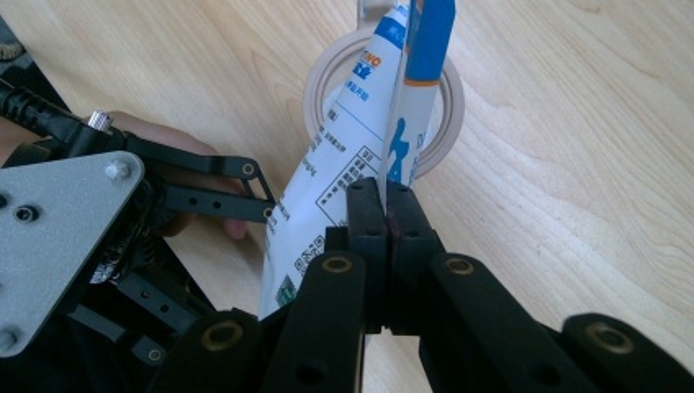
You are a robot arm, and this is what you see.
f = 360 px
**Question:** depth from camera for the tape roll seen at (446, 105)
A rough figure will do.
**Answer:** 17 centimeters

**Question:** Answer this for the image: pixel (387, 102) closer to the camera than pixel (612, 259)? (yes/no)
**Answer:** yes

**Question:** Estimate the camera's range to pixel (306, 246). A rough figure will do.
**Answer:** 13 centimeters

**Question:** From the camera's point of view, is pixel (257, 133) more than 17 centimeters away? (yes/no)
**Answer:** yes

